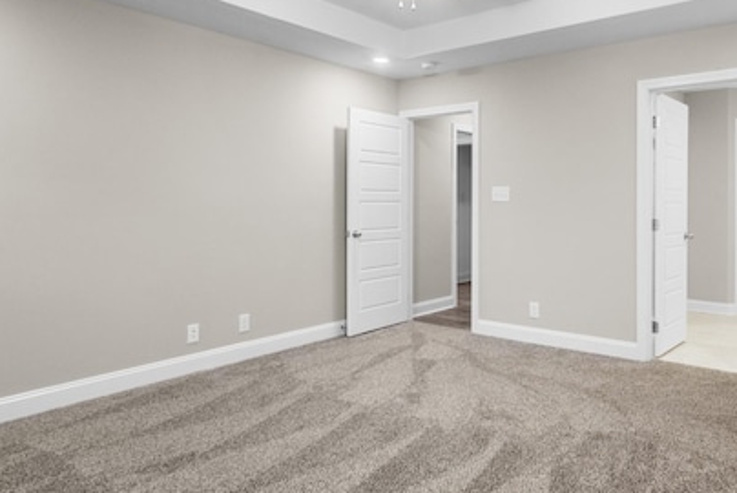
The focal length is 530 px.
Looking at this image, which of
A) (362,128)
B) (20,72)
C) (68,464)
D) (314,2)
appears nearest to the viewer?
(68,464)

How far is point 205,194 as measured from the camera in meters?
4.19

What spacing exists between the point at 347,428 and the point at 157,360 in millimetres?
1665

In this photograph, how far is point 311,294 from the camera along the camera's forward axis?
4891 mm

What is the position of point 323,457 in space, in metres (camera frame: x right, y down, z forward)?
(-0.19, 1.01, 2.73)

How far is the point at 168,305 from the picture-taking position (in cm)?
407

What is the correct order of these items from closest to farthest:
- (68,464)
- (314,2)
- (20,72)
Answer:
1. (68,464)
2. (20,72)
3. (314,2)

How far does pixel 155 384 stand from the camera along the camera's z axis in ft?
13.0

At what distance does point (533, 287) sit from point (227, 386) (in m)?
2.57

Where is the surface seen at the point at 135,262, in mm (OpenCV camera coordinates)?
(-1529, 84, 3892)

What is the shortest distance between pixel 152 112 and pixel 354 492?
2851mm

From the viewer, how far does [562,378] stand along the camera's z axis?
12.0ft

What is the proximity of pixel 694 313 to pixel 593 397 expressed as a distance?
3260 millimetres

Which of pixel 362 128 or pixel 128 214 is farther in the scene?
pixel 362 128

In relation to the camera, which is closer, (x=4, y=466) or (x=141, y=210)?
(x=4, y=466)

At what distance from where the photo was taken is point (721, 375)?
358 centimetres

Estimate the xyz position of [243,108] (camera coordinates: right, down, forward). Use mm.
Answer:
(-964, -1107, 4344)

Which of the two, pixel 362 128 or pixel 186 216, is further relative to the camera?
pixel 362 128

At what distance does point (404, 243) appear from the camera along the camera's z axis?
550 centimetres

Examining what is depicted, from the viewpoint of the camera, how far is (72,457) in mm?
2936

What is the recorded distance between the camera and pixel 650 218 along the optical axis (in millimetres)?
3910

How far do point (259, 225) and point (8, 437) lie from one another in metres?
2.02

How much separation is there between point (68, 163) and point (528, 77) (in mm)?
3519
